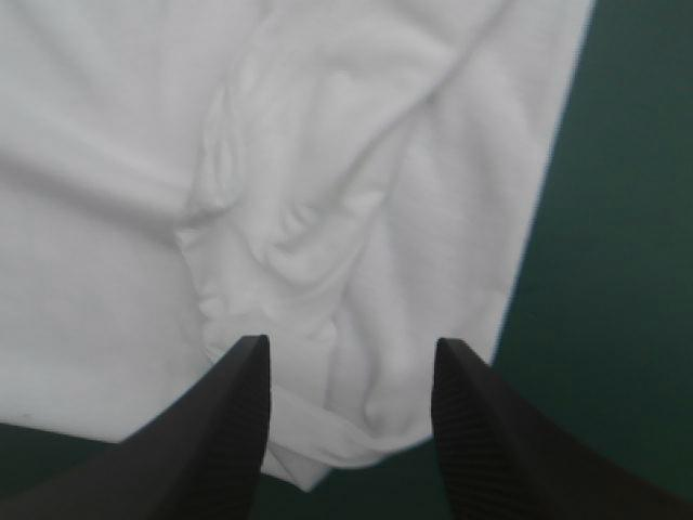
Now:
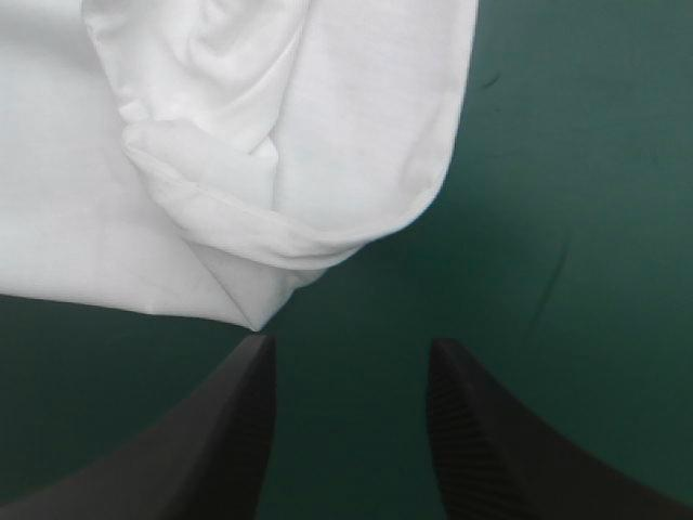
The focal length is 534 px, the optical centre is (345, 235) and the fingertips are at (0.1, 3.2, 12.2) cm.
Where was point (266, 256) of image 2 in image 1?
[321, 455]
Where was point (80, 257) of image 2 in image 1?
[148, 407]
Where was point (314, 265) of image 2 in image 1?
[361, 464]
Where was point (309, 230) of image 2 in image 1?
[363, 436]
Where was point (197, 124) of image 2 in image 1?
[267, 312]
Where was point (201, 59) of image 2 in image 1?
[277, 262]
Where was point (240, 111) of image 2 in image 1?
[307, 302]
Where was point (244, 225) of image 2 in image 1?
[305, 427]
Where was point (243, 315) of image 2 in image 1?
[293, 482]
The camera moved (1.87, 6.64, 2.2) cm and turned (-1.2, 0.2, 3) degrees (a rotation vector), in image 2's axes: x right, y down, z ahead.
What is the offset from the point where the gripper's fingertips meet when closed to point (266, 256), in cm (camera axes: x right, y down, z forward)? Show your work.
Match in image 1: (321, 455)
Lens distortion: small
Without the rotation = (321, 455) rotated by (1.2, -0.2, -3) degrees = (331, 443)
Shift in y = 443 - 256 = 187 px
Pixels from centre = 443 - 235 = 208 px
Depth = (focal length * move down - pixels from centre * move ahead) / shift = (534 * 6.64 - 208 * 2.2) / 187 = (3545.76 - 457.6) / 187 = 3088.16 / 187 = 16.5 cm
Right of the camera = (x - centre x) * depth / focal length = (266 - 345) * 16.5 / 534 = -2.4 cm
Down from the camera = (y - centre y) * depth / focal length = (256 - 235) * 16.5 / 534 = 0.6 cm
Offset = (right, down, depth) - fingertips = (-2.4, 0.6, 16.5) - (0.1, 3.2, 12.2) = (-2.5, -2.6, 4.3) cm
Is that point where the fingertips would close? no
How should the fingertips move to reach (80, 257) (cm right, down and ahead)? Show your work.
Match in image 1: (148, 407)
Lens distortion: small
Without the rotation = (148, 407) rotated by (1.2, -0.2, -3) degrees = (156, 405)
Shift in y = 405 - 257 = 148 px
Pixels from centre = 405 - 235 = 170 px
Depth = (focal length * move down - pixels from centre * move ahead) / shift = (534 * 6.64 - 170 * 2.2) / 148 = (3545.76 - 374) / 148 = 3171.76 / 148 = 21.4 cm
Right of the camera: about -10.5 cm
Down from the camera: about 0.9 cm
Offset = (right, down, depth) - fingertips = (-10.5, 0.9, 21.4) - (0.1, 3.2, 12.2) = (-10.6, -2.3, 9.2) cm
Is that point where the fingertips would close? no
